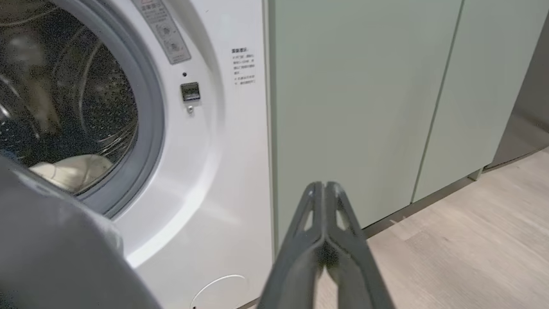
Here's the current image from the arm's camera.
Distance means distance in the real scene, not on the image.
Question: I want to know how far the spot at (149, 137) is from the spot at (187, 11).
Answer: 15.8 cm

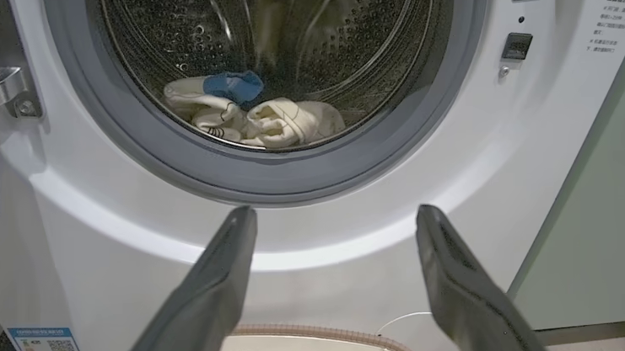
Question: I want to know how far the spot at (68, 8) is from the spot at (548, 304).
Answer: 63.1 cm

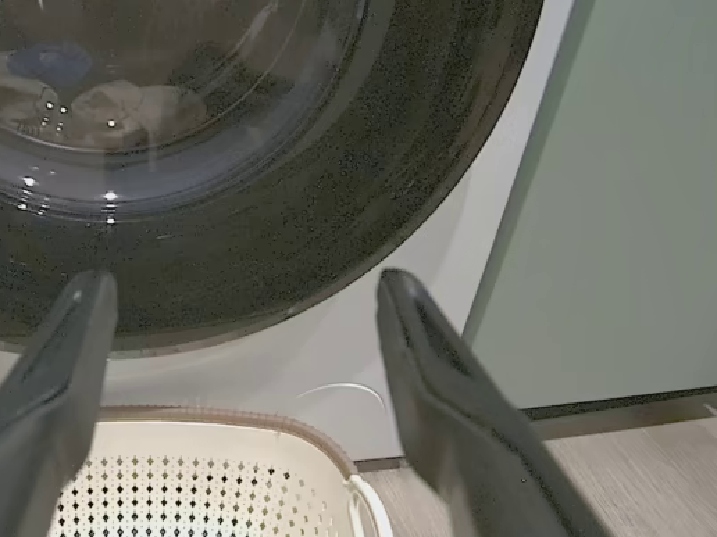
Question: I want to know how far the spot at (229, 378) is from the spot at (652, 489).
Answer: 50.2 cm

